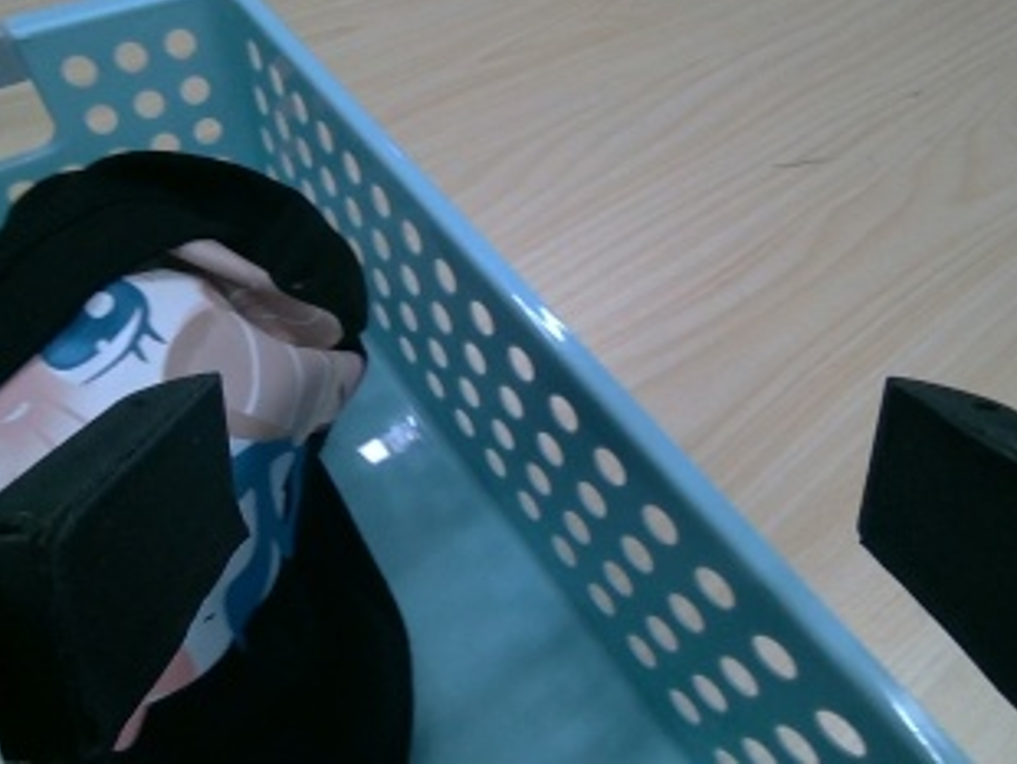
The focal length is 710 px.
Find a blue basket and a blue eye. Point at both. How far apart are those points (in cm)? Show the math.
Blue basket: at (628, 641), depth ≈ 17.4 cm
Blue eye: at (100, 339), depth ≈ 13.1 cm
Gap in the image plane ≈ 12.9 cm
Depth gap = 17.4 − 13.1 = 4.3 cm
Total distance = √(gap in the image plane² + depth gap²) = √(12.9² + 4.3²) = 13.6 cm
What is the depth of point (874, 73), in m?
0.355
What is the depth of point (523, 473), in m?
0.183
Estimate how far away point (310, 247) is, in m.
0.167
